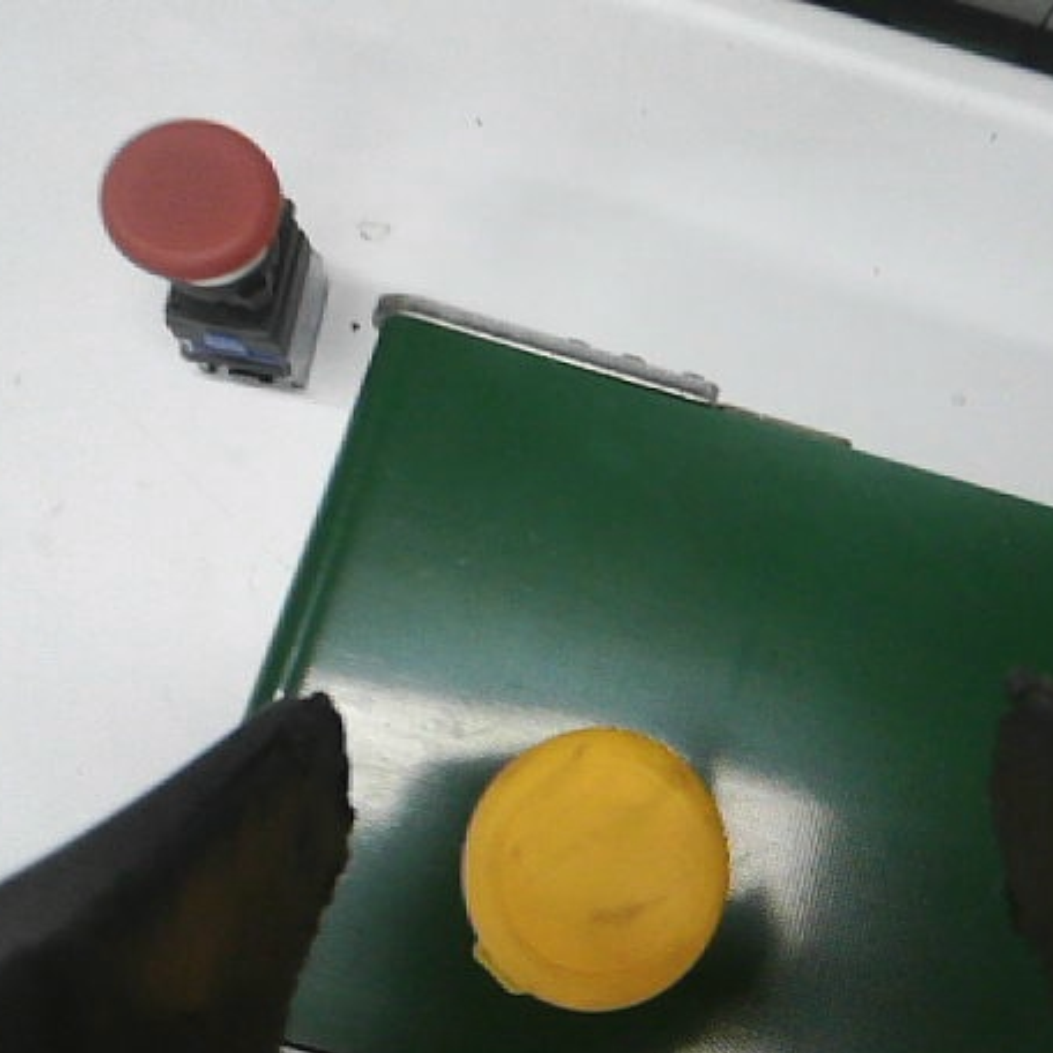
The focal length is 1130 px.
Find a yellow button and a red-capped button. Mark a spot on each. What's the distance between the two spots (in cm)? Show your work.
Yellow button: at (599, 848), depth ≈ 16.5 cm
Red-capped button: at (192, 195), depth ≈ 25.4 cm
Gap in the image plane ≈ 15.2 cm
Depth gap = 25.4 - 16.5 = 8.9 cm
Distance = √(gap in the image plane² + depth gap²) = √(15.2² + 8.9²) = 17.6 cm
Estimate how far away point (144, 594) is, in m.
0.305
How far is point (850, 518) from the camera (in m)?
0.261
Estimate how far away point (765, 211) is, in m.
0.356
